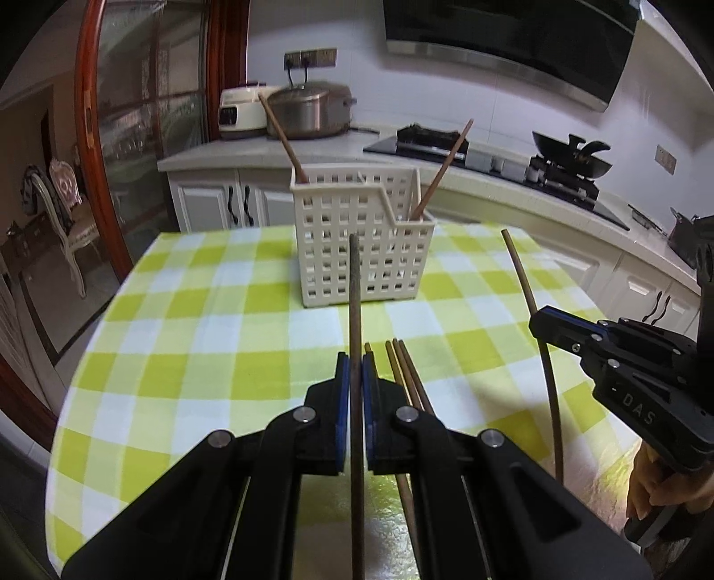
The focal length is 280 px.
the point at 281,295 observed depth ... 33.5 cm
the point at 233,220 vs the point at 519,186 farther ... the point at 233,220
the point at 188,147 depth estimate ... 102.2 cm
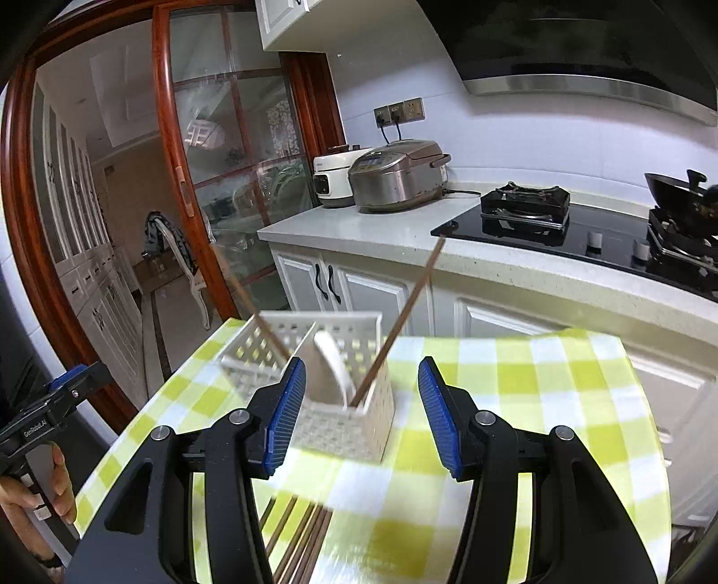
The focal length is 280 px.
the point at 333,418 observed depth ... 22.4 cm
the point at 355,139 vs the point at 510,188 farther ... the point at 355,139
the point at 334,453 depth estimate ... 26.9 cm
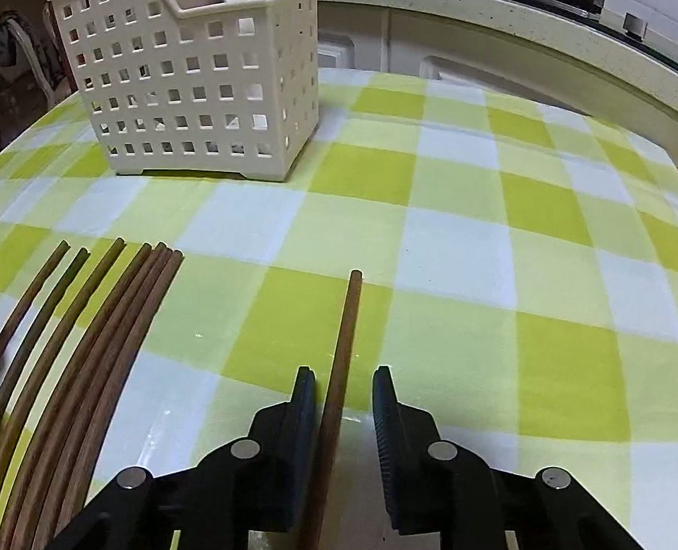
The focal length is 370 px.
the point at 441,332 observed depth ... 14.5 cm
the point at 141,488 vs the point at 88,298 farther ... the point at 88,298
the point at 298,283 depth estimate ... 16.2 cm
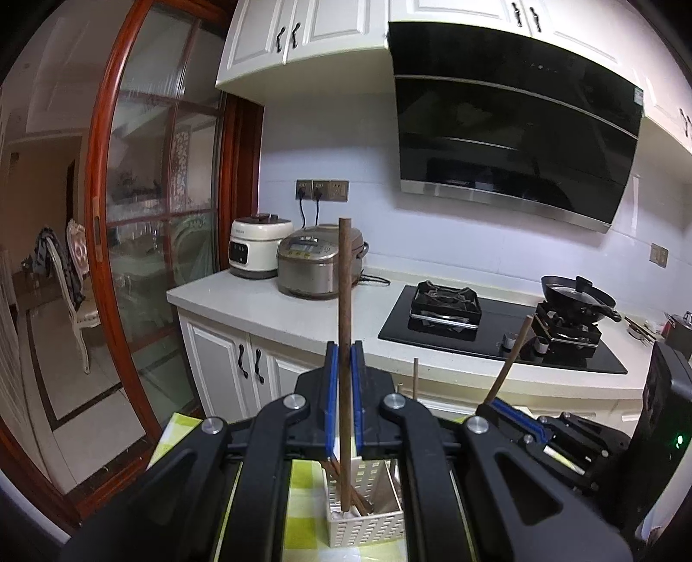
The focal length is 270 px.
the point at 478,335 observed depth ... 66.1 cm
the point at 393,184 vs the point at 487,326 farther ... the point at 393,184
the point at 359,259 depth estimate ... 94.6 cm
